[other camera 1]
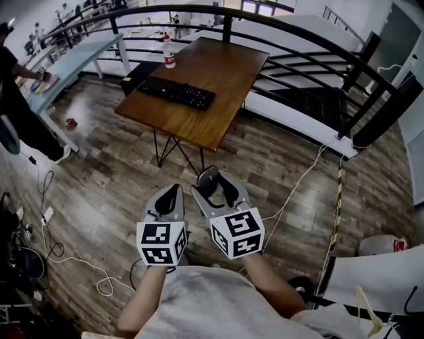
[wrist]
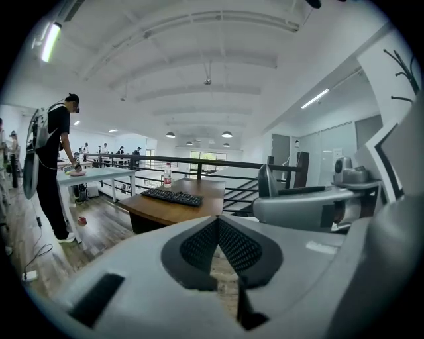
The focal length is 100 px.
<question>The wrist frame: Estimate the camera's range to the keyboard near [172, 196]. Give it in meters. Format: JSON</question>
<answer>{"estimate_m": 0.60}</answer>
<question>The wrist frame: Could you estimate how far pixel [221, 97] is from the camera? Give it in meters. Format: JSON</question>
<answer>{"estimate_m": 3.50}</answer>
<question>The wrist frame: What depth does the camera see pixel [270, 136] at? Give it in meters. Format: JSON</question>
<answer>{"estimate_m": 3.65}</answer>
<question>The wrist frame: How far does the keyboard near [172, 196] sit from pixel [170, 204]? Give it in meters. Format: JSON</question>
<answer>{"estimate_m": 0.08}</answer>
